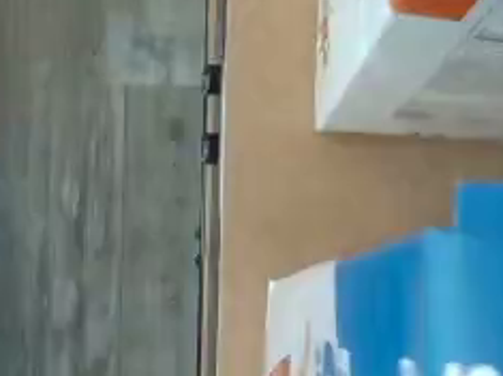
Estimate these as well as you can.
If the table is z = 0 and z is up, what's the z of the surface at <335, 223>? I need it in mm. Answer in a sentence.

Measured up from the table, the surface at <335, 223> is at 0 millimetres.

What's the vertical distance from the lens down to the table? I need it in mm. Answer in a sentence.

The lens's height over the table is 325 millimetres.

